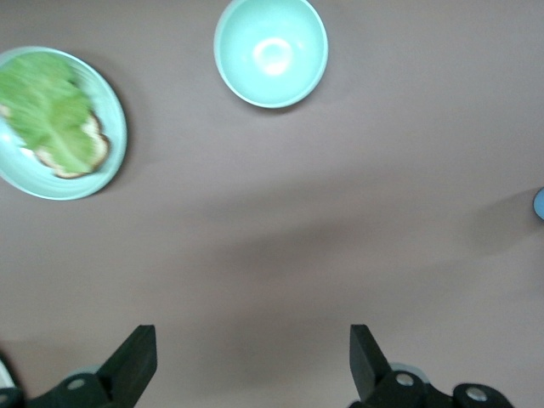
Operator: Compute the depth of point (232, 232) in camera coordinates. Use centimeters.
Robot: 50 cm.
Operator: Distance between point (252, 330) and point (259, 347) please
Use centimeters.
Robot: 3 cm.
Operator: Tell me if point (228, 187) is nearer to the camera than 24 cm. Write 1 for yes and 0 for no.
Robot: 0
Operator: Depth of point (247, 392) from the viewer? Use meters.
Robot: 0.56 m.
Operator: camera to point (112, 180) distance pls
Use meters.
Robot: 0.48 m.
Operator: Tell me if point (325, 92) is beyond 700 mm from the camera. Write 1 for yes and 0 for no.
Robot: 0
